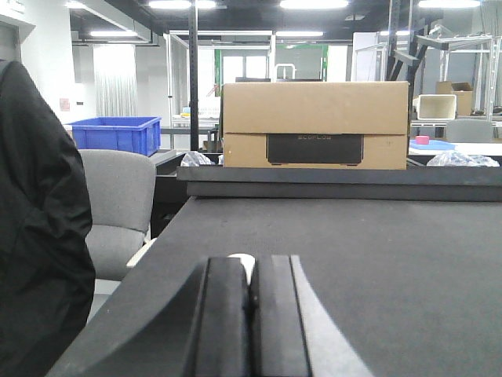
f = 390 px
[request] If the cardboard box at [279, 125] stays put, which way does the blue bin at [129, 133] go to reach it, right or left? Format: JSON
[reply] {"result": "right"}
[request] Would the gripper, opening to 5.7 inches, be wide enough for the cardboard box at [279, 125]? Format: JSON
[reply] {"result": false}
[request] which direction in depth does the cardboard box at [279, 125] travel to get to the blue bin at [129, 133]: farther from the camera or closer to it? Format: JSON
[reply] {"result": "farther"}
